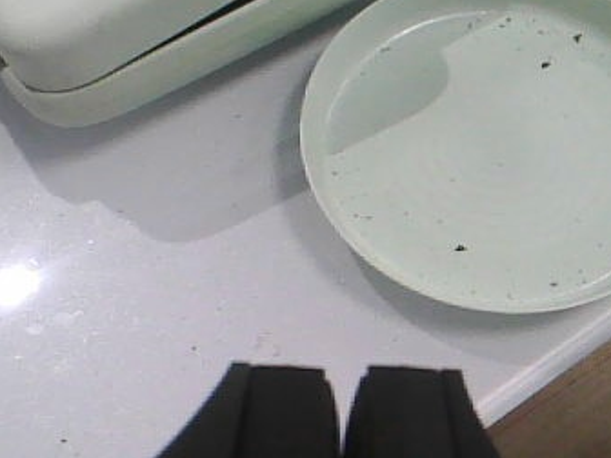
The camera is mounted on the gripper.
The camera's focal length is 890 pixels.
Tell me the distance between the camera and the spot at (33, 60). Roughly is fine.
Approx. 36 centimetres.

Which is nearer to us in this shot, the spot at (62, 179) or the spot at (410, 398)?
The spot at (410, 398).

Not the pixel distance, the real one: how far is the spot at (48, 420) from the spot at (210, 6)? Roughly is fine.
Approx. 18 centimetres.

